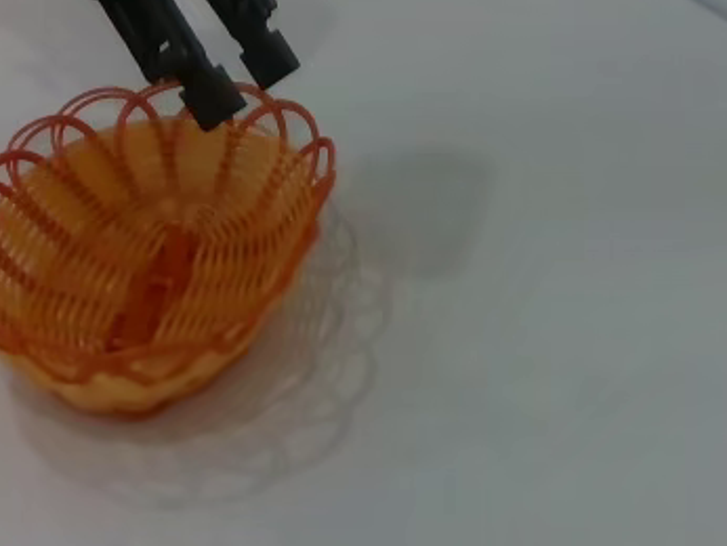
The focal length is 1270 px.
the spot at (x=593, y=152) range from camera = 54.5 cm
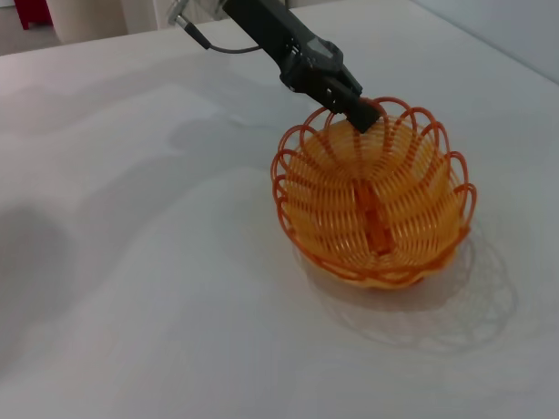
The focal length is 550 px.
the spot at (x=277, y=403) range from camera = 28.5 cm
